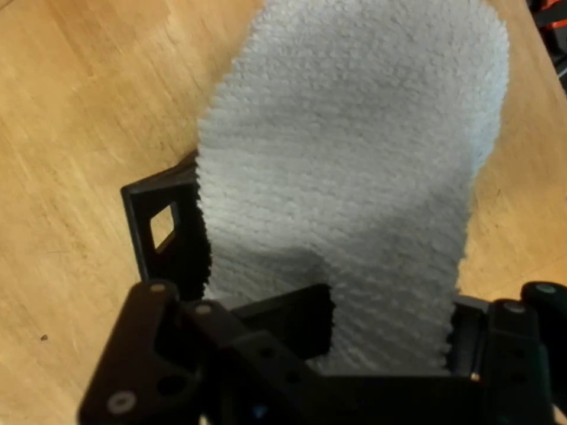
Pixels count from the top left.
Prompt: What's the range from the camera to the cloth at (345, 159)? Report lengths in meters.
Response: 0.135 m

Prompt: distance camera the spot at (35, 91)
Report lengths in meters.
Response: 0.315 m

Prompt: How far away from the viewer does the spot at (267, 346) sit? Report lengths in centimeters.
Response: 9.3 cm

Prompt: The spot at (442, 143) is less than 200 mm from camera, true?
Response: yes

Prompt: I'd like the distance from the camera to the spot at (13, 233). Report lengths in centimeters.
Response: 33.5 cm

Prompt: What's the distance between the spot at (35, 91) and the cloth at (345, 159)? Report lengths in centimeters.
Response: 28.4 cm

